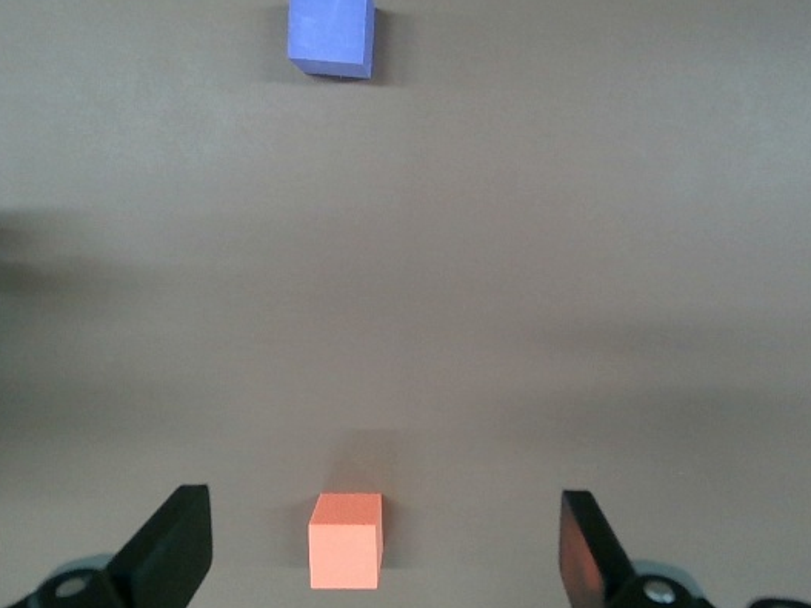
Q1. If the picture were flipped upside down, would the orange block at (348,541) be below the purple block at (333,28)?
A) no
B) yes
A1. A

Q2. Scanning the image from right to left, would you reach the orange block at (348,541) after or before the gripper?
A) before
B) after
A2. B

